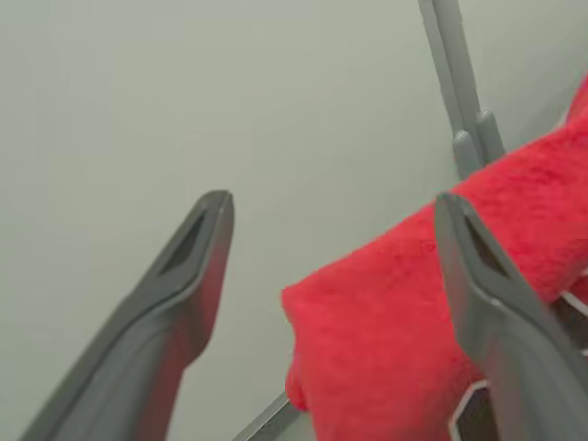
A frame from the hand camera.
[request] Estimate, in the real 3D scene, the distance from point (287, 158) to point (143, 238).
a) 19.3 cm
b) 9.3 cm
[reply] a)
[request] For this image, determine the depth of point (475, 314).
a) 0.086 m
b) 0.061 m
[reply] a)
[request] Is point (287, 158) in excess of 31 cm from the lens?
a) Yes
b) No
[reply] a)
